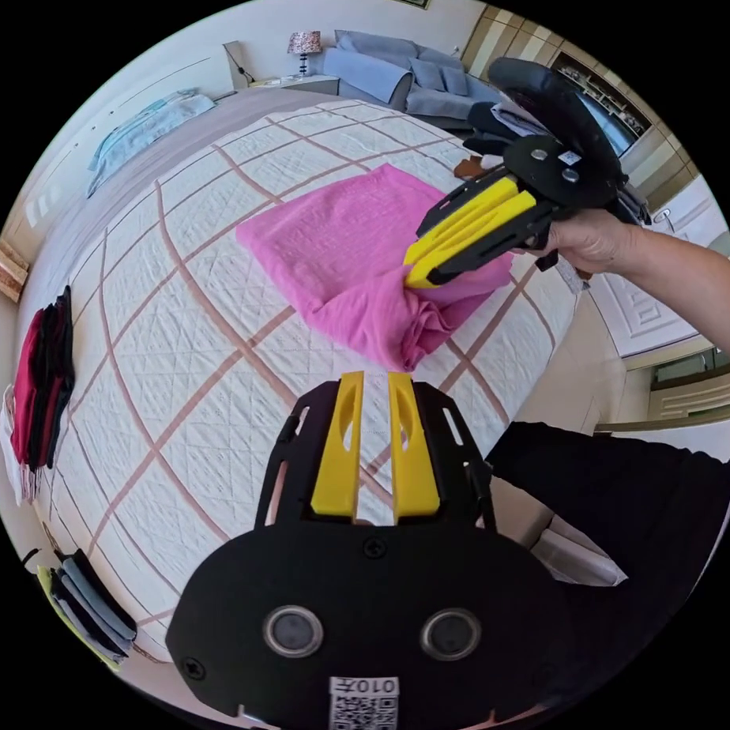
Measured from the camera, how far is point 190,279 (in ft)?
1.148

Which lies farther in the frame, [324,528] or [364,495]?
[364,495]

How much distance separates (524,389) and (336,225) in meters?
0.492

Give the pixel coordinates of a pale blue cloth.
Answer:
(141,125)

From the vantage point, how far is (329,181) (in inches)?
17.51

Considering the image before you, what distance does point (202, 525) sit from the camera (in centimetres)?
25.1

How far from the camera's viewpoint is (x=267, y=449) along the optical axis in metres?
0.300

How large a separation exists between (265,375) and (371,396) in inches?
6.70

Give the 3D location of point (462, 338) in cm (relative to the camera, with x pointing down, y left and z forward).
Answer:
(-5.0, -18.0, 38.3)

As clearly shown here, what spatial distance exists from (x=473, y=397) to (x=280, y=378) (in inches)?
13.08

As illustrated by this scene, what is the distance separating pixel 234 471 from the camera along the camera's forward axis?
0.934 ft

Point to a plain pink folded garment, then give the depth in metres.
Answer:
(339,236), 0.349 metres

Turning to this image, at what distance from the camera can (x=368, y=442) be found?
31.8 centimetres

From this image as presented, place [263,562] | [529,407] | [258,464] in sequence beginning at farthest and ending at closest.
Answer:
[529,407], [258,464], [263,562]

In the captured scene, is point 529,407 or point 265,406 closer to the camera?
point 265,406

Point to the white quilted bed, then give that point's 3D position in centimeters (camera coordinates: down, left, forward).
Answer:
(204, 371), at (0.8, 27.2, 31.5)

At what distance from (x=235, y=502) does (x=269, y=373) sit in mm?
218

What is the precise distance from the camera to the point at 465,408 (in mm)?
360

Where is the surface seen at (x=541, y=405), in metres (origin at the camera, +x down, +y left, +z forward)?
(0.263, -1.221, 1.214)

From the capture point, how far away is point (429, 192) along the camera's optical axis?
39.3 cm
